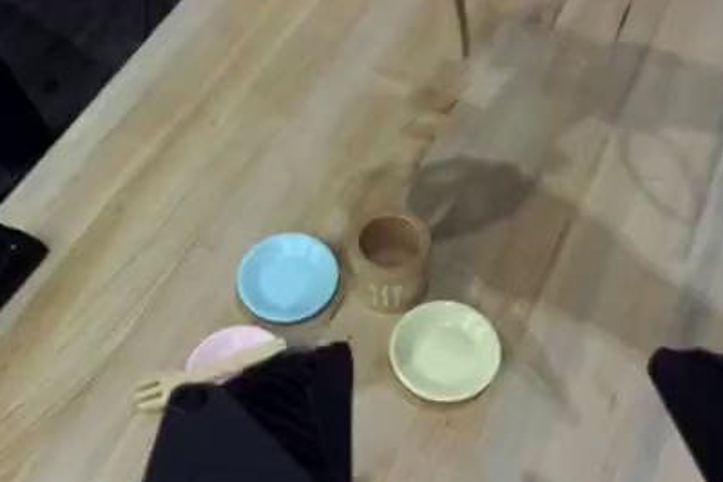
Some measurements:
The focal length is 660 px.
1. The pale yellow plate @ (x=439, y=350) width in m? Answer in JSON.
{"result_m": 0.080}
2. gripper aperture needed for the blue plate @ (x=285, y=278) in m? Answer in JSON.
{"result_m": 0.078}
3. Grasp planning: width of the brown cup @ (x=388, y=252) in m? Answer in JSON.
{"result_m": 0.054}
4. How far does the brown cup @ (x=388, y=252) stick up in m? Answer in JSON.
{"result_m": 0.057}
